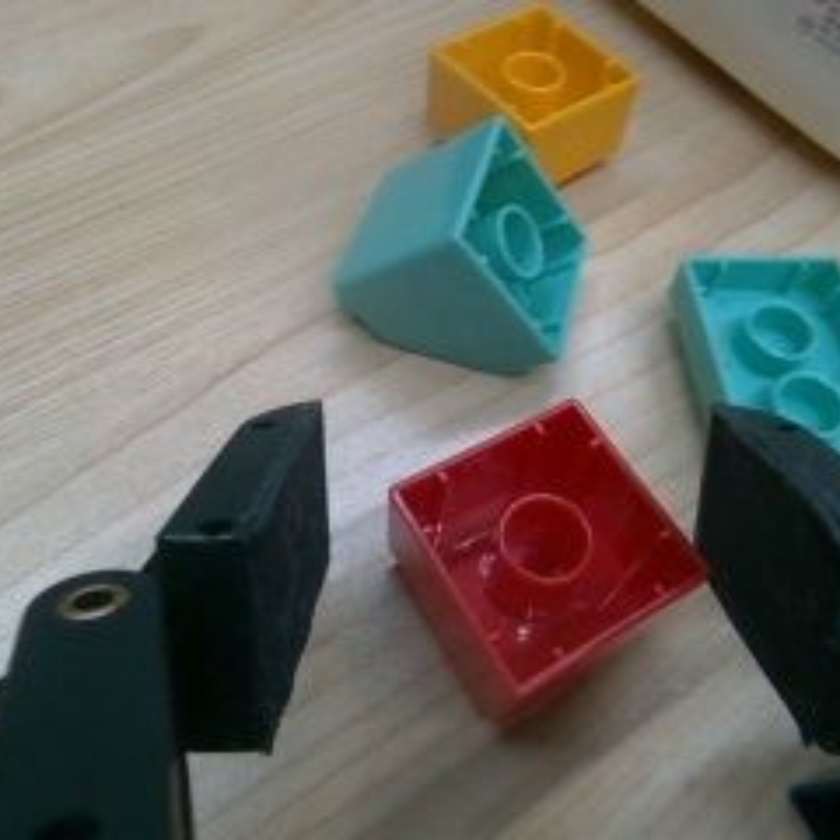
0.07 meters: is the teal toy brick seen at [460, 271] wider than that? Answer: no
